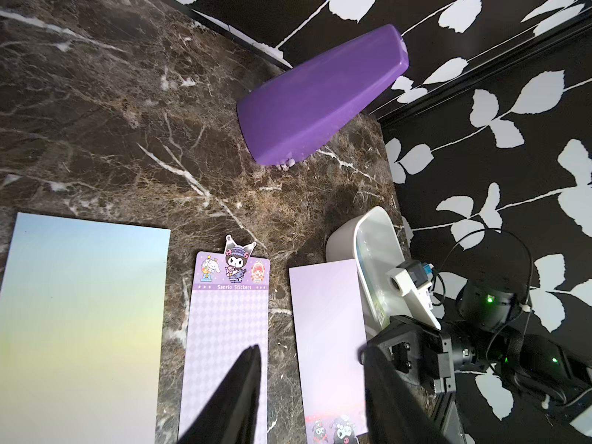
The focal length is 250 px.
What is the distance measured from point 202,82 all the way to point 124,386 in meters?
0.294

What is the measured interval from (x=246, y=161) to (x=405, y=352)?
316mm

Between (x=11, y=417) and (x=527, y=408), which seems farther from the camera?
(x=527, y=408)

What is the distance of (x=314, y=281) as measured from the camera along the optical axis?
334 millimetres

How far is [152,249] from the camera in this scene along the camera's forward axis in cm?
22.7

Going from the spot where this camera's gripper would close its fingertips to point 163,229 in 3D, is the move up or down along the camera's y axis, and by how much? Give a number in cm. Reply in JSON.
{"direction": "up", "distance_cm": 4.2}

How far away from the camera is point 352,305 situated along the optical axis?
32.6cm

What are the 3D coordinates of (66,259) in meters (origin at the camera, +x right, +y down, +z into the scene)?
(-0.164, 0.025, 0.187)

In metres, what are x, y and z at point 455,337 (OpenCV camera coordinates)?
(0.217, 0.147, 0.331)

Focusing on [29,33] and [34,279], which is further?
[29,33]

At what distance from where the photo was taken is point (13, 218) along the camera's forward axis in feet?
0.567

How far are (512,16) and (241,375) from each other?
2.358 ft

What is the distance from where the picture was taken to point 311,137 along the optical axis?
1.011 feet

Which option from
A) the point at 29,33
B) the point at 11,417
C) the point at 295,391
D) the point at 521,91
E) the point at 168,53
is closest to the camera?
the point at 11,417

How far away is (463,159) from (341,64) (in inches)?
22.89

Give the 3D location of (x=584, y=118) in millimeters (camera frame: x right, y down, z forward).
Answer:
(627, -210, 505)

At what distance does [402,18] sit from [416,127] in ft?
1.226

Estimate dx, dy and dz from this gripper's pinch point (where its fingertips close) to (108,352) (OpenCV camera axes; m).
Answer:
(-0.143, 0.043, 0.098)

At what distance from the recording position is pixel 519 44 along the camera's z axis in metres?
0.546

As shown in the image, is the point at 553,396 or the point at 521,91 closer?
the point at 553,396

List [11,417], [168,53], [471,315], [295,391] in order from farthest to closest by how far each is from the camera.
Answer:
[471,315]
[295,391]
[168,53]
[11,417]

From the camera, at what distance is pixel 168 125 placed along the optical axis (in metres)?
0.261

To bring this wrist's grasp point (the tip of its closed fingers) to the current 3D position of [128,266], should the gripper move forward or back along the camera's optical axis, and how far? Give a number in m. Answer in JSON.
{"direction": "forward", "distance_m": 0.116}

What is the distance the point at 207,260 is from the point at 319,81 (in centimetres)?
21.5

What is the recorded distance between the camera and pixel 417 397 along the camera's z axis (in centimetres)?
53.9

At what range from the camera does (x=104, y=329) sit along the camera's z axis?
0.638ft

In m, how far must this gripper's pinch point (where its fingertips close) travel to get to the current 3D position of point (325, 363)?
0.258
